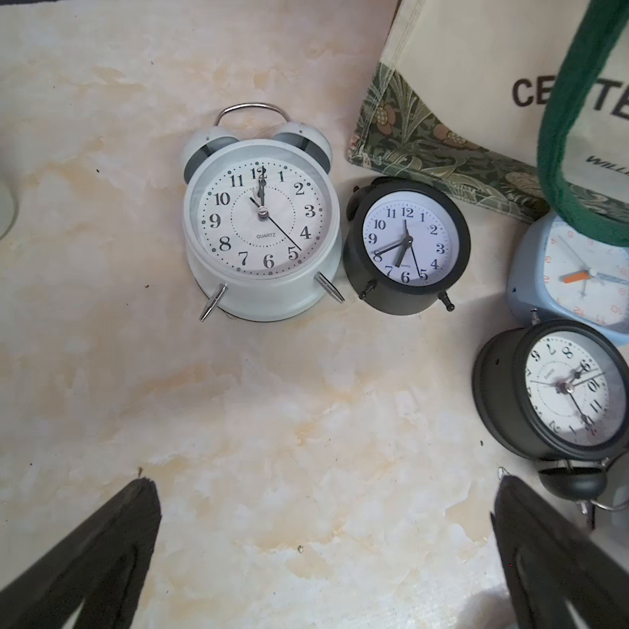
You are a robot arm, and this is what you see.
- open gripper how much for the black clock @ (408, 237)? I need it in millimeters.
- The black clock @ (408, 237) is roughly 89 mm across.
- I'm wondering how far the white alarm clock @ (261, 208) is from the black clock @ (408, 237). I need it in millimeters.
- As the crow flies, the black clock @ (408, 237) to the white alarm clock @ (261, 208) is 106 mm.
